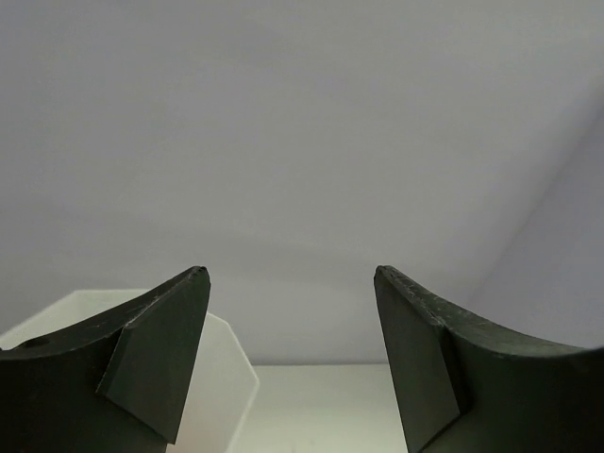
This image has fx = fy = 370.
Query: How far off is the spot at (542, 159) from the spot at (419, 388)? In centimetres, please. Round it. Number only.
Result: 87
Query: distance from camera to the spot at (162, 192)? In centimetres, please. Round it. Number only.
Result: 54
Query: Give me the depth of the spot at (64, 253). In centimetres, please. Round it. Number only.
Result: 53
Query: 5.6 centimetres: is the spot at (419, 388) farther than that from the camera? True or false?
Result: true
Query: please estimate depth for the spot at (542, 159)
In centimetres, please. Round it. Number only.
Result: 79
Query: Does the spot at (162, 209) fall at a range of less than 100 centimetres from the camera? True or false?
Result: true
